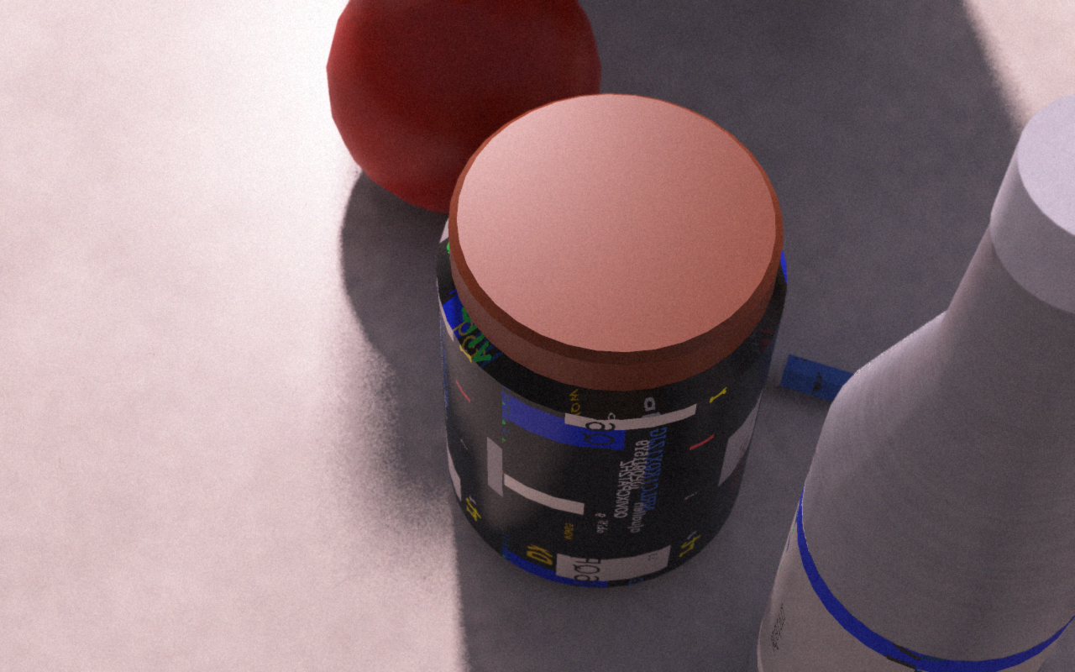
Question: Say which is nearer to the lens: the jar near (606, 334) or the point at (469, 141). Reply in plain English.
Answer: Should be the jar near (606, 334).

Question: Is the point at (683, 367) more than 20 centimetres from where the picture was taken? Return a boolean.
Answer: true

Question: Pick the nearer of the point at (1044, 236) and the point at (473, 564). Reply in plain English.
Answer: That's the point at (1044, 236).

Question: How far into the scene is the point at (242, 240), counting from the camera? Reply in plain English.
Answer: Somewhere near 52.8 centimetres.

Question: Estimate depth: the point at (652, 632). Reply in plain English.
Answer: Estimated at 46.1 centimetres.

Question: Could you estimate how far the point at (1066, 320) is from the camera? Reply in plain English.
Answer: The depth is 26.4 centimetres.

